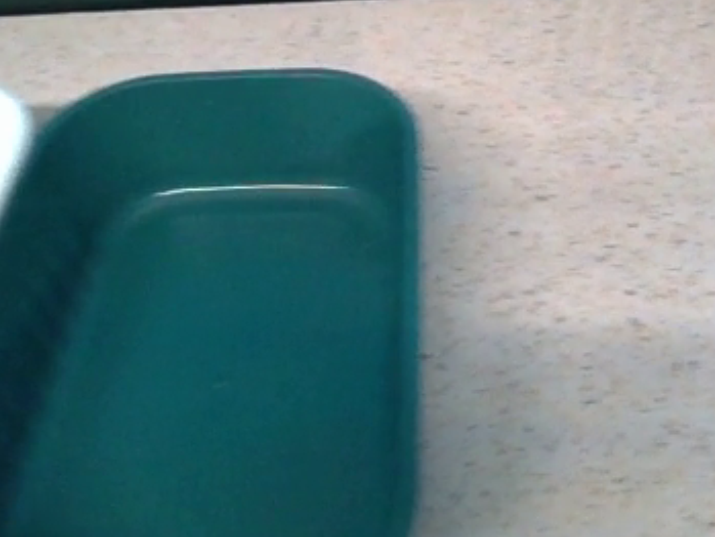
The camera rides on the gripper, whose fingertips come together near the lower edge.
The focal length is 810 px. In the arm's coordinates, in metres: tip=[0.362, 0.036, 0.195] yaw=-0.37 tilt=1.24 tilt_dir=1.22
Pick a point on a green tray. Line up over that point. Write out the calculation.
Green tray: at (171, 394)
Where the gripper would land: below the image
Offset right in the image ≈ -0.096 m
Offset up in the image ≈ 0.140 m
Image right, in the arm's axes = (cos(yaw), sin(yaw)) = (cos(-0.37), sin(-0.37)) = (0.932, -0.362)
Image up, in the arm's axes = (-sin(yaw), cos(yaw)) = (0.362, 0.932)
Move = offset right · image right + offset up · image up = -0.096 · (0.932, -0.362) + 0.140 · (0.362, 0.932) = (-0.039, 0.165) m
Goal = tip + move = (0.362, 0.036) + (-0.039, 0.165) = (0.323, 0.201) m
Distance to move = √((-0.039)² + 0.165²) = 0.170 m
Lined up before the move (within 0.02 m)? 0.170 ≥ 0.02, so no
